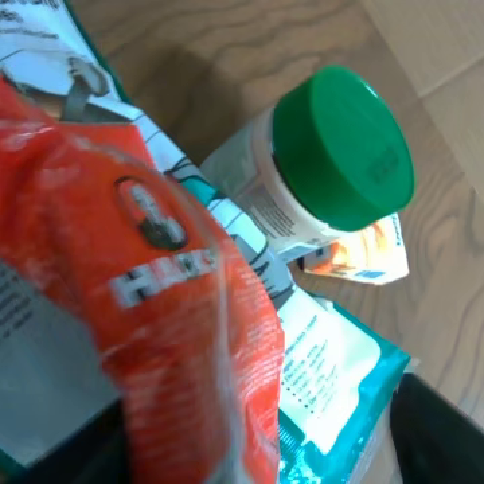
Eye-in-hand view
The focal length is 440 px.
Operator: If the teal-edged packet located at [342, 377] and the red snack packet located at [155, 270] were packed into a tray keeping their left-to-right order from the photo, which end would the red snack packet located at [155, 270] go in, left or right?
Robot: left
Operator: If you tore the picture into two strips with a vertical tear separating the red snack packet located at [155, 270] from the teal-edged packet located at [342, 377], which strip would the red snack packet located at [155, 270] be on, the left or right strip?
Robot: left
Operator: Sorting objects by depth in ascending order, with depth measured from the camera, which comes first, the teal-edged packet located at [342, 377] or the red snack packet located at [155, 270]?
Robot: the red snack packet
